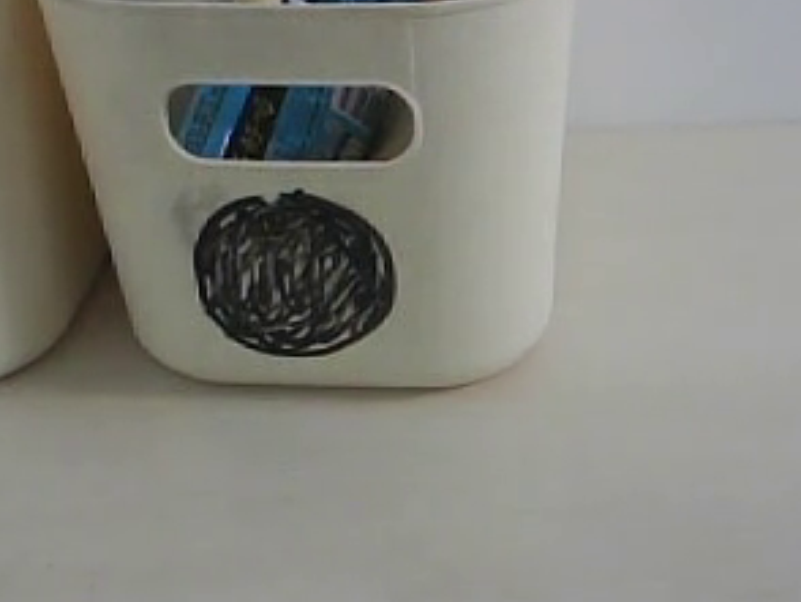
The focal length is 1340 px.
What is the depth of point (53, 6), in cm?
40.6
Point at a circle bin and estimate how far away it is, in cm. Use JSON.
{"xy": [469, 235], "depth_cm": 44.0}
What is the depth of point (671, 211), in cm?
59.8
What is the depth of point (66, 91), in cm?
43.1
